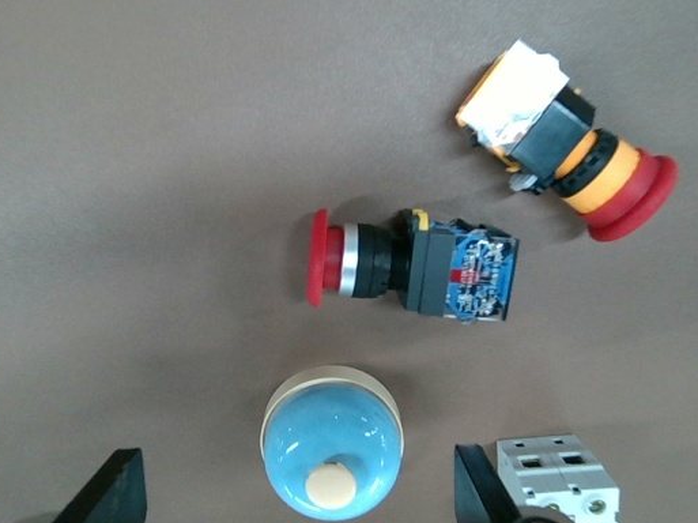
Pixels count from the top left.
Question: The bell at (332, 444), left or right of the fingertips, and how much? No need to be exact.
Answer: 1 cm to the right

